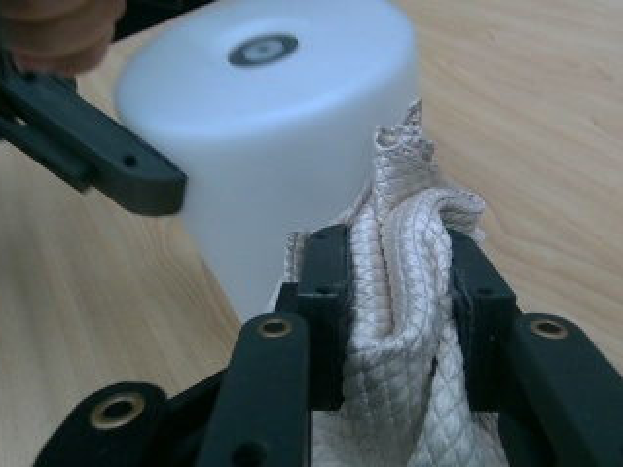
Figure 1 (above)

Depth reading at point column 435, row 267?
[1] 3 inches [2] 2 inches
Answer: [1] 3 inches
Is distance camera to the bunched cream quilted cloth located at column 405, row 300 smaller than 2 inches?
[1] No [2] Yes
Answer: [1] No
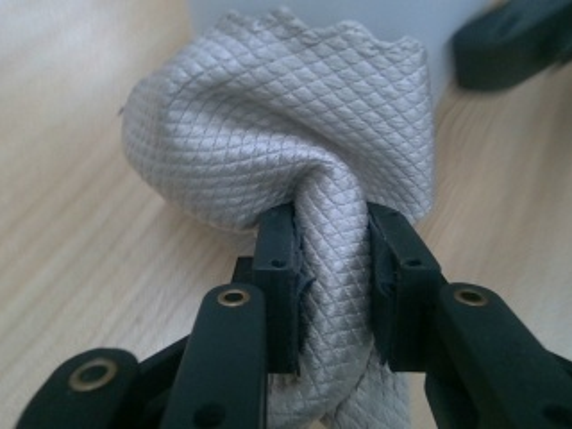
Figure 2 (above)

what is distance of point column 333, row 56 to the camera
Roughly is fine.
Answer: 3 inches.
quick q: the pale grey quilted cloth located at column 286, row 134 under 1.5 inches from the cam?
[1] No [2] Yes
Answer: [1] No
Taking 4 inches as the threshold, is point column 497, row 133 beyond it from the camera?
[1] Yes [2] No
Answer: [1] Yes
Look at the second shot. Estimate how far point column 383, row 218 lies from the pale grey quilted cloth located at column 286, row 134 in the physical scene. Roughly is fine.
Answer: 1 inch.
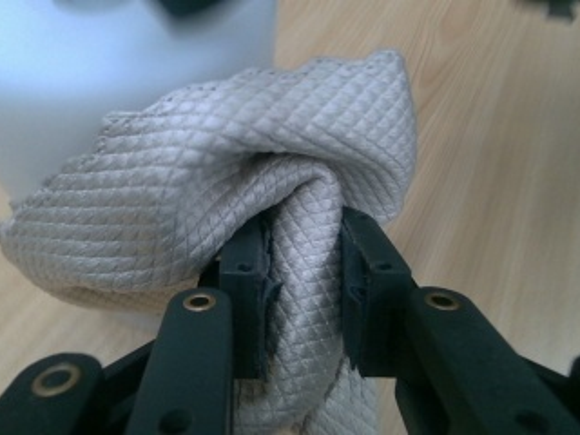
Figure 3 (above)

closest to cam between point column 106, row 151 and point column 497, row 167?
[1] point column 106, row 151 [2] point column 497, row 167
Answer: [1] point column 106, row 151
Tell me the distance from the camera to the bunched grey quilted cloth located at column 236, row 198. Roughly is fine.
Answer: 3 inches.
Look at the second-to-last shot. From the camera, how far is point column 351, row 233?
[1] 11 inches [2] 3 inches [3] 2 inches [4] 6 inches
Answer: [2] 3 inches
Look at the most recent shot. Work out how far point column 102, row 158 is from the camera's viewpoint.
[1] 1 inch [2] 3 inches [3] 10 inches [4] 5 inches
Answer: [2] 3 inches
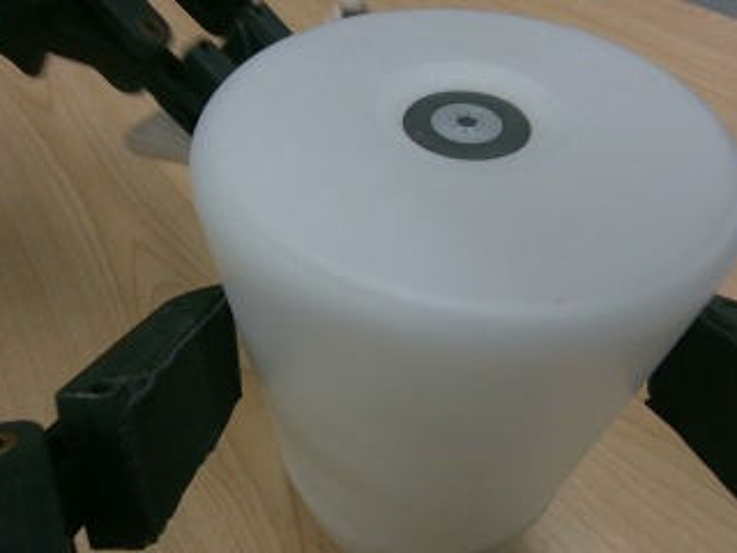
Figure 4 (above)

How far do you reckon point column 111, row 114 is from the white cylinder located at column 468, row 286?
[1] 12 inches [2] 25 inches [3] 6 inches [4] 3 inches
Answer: [1] 12 inches
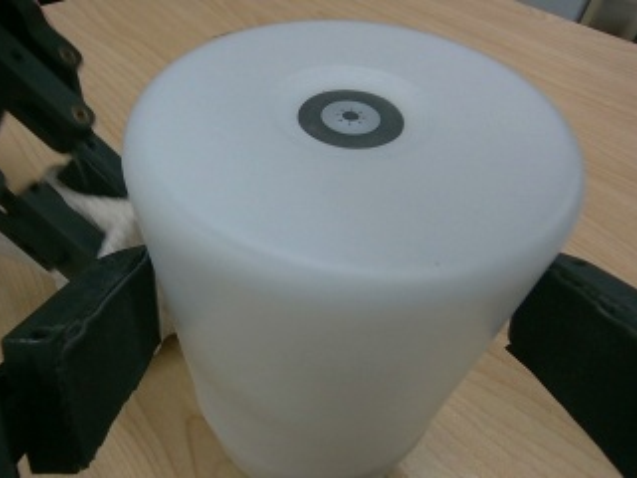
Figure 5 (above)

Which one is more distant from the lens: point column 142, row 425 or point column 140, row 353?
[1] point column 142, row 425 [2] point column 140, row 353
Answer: [1] point column 142, row 425
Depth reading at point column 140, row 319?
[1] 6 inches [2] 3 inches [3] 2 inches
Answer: [2] 3 inches
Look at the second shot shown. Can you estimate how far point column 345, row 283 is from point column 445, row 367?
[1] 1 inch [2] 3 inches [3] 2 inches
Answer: [1] 1 inch
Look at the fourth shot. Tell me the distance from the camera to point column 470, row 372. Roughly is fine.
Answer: 2 inches.
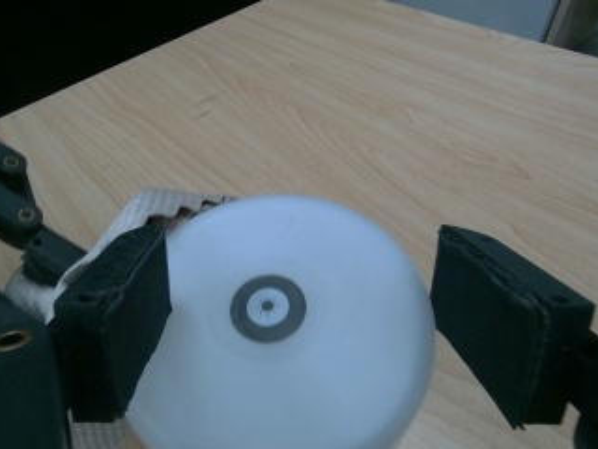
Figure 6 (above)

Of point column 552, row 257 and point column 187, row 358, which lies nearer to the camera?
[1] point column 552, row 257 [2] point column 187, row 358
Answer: [2] point column 187, row 358
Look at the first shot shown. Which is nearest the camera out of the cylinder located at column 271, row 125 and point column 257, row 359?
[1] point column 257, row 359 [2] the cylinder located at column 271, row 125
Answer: [1] point column 257, row 359
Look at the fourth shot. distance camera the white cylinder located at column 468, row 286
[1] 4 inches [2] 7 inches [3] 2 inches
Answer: [3] 2 inches
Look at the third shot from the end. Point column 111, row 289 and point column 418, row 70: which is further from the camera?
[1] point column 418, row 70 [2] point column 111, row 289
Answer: [2] point column 111, row 289
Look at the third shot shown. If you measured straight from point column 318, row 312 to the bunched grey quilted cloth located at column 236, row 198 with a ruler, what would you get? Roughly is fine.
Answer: 1 inch.
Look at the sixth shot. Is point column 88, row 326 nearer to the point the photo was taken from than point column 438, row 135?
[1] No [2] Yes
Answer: [2] Yes
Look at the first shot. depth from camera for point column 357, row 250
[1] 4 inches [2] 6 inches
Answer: [1] 4 inches
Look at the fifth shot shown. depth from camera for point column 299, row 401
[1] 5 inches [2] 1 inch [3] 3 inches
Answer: [3] 3 inches
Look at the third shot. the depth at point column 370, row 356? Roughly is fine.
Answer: 3 inches.
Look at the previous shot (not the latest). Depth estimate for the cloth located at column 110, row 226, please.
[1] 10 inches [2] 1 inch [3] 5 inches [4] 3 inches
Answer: [3] 5 inches
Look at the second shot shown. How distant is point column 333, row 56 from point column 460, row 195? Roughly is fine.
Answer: 5 inches.
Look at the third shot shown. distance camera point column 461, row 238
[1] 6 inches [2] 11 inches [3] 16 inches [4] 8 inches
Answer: [4] 8 inches
